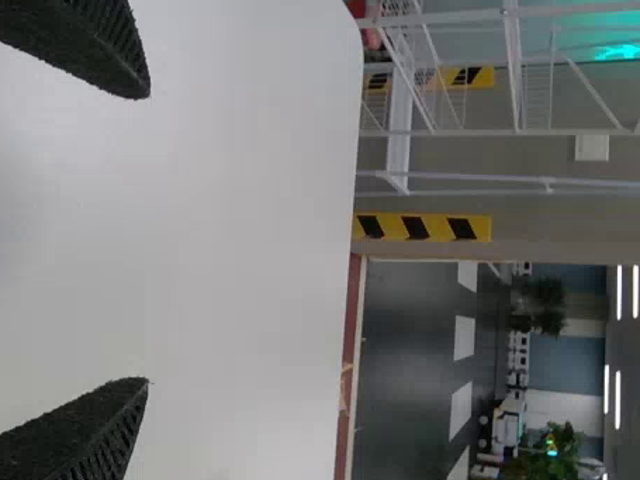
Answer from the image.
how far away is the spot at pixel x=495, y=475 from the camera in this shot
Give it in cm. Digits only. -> 839.2
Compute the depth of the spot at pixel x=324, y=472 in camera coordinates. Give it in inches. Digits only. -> 21.5
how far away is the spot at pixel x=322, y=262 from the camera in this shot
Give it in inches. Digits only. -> 20.9
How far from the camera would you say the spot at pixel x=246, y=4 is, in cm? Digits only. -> 39.3
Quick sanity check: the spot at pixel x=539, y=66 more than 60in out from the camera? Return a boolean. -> True
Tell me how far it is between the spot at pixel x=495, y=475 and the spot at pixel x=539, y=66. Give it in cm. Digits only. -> 785.8
